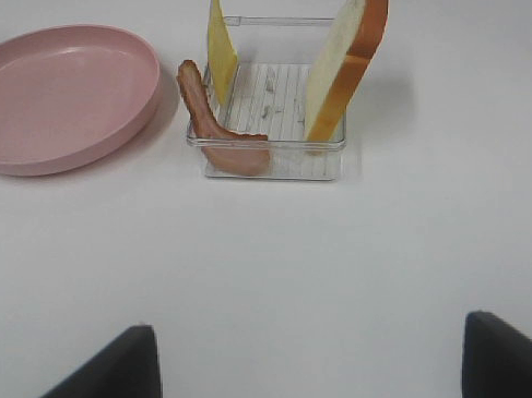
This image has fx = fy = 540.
- Which side of the gripper jaws is the bread slice at 357,29 on in the image, right or left?
- right
- Which sideways move, left or right, lines the gripper up with the bacon strip at 248,163?
- left
- down or up in the image to bring the gripper closer to the bread slice at 357,29?
- up
